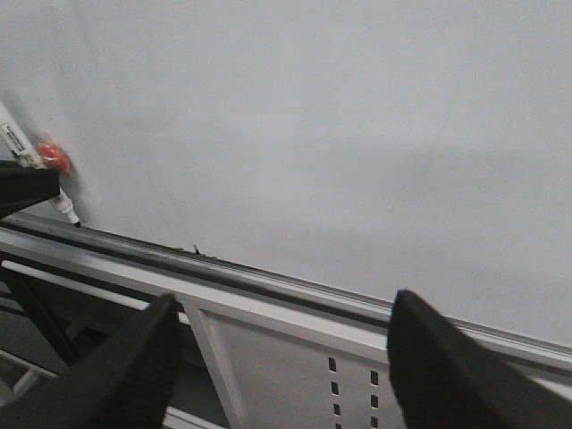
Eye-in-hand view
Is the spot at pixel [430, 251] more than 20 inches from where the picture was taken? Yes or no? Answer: no
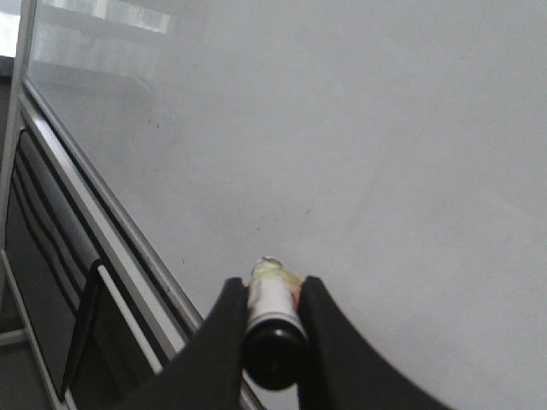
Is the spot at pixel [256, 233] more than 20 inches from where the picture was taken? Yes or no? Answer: no
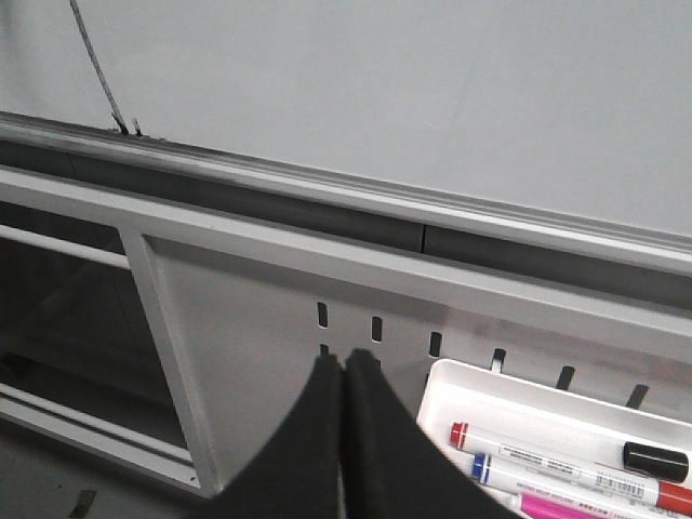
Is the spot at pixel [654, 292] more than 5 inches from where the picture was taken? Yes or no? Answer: yes
